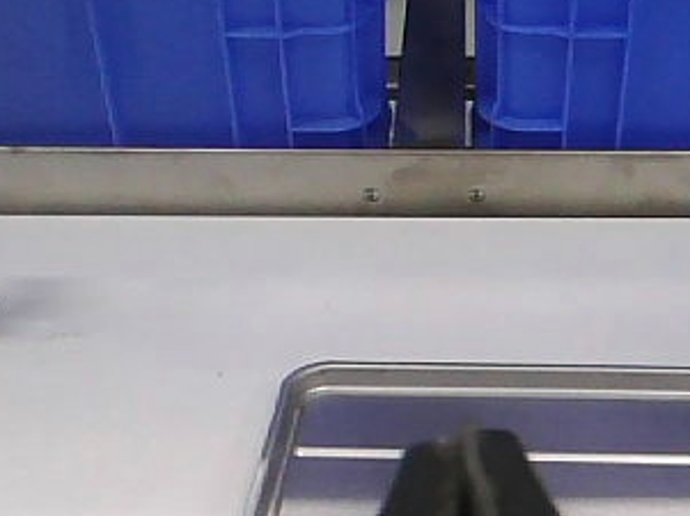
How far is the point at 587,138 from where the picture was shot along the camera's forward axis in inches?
23.20

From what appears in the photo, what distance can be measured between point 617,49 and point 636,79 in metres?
0.020

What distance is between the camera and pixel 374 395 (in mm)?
455

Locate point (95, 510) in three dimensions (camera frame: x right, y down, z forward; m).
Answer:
(-0.086, 0.088, 0.409)

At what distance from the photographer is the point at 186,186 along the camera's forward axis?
2.024 ft

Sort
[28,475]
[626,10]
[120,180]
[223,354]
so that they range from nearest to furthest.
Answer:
[28,475]
[223,354]
[626,10]
[120,180]

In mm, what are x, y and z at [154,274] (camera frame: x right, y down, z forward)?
(-92, 8, 560)

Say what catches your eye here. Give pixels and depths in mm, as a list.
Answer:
- silver-grey metal tray (622, 507): 389 mm

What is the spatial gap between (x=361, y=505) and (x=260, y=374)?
0.097 m

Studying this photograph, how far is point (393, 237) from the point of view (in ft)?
1.909

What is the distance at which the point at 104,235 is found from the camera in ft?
1.970

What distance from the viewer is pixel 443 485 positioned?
0.330 feet

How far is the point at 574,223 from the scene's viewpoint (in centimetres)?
58.5

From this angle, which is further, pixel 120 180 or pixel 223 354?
pixel 120 180

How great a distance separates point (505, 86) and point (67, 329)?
246 millimetres

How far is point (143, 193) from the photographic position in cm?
62.2

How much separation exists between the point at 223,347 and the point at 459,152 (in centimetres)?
17.3

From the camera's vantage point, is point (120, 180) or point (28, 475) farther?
point (120, 180)
